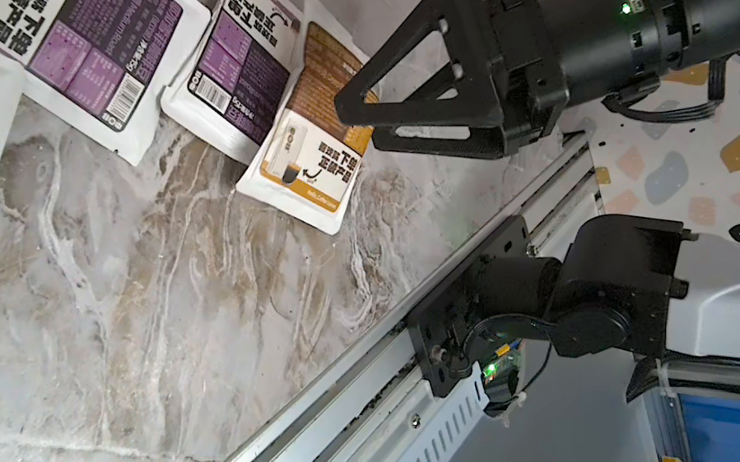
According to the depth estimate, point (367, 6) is 43.3 centimeters from the camera.
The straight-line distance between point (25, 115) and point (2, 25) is 3.9 centimeters.
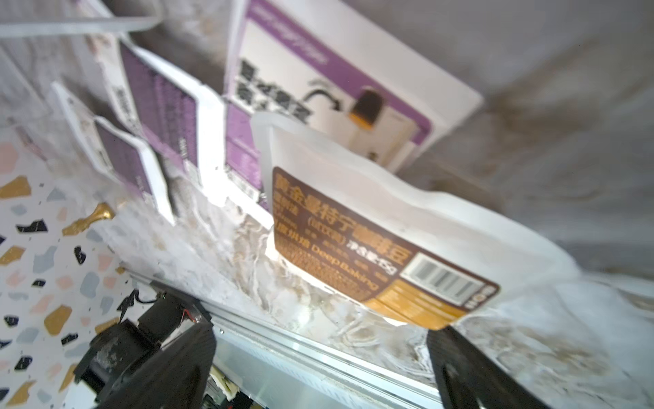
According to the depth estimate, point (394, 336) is 16.8 centimeters from the camera.
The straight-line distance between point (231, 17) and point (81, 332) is 83.4 centimeters.
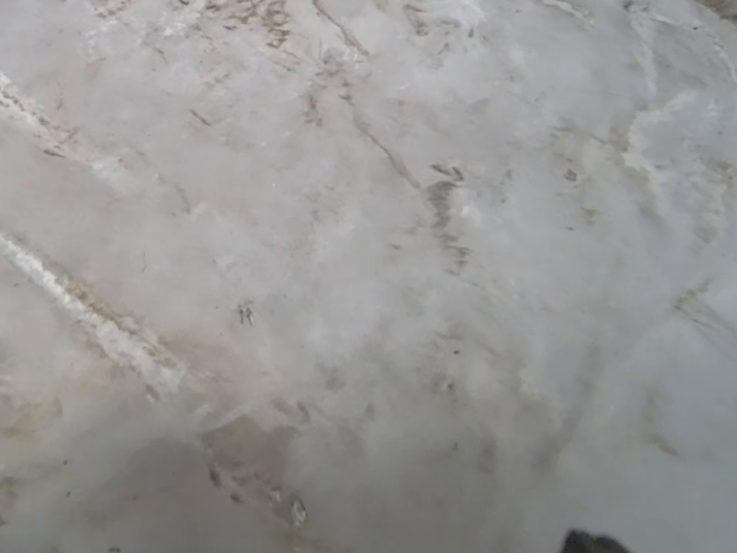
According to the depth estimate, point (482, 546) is 16.9 centimeters from the camera.
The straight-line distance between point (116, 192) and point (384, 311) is 8.1 centimeters.
